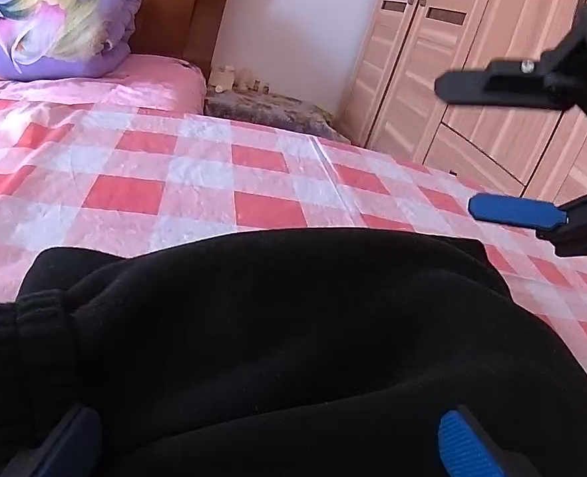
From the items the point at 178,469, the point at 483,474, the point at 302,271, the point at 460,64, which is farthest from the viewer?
the point at 460,64

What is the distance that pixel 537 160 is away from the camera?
748 mm

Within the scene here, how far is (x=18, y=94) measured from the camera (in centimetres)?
78.1

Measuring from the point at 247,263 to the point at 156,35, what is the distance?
155.7 cm

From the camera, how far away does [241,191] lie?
0.342 m

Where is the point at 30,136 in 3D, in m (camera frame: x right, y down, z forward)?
(-0.263, -0.114, 0.349)

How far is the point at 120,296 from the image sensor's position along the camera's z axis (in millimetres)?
120

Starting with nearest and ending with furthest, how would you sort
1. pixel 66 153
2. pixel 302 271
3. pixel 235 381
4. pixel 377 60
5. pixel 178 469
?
pixel 178 469 → pixel 235 381 → pixel 302 271 → pixel 66 153 → pixel 377 60

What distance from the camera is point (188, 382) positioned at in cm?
11.9

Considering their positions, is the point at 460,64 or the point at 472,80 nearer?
the point at 472,80

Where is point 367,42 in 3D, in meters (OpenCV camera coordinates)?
(0.326, -0.863, 1.634)

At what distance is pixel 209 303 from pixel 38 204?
0.652 ft

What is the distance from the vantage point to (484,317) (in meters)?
0.166

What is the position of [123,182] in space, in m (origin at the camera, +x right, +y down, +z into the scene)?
(-0.133, -0.047, 0.306)

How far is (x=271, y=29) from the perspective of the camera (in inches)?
63.39

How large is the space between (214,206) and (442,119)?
978 mm

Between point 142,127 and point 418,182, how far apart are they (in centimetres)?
33.5

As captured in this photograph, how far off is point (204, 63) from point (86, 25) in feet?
2.327

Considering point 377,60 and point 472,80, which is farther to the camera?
point 377,60

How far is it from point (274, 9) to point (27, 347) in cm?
178.4

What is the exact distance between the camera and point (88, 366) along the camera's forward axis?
0.342 feet

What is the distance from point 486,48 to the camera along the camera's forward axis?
922mm
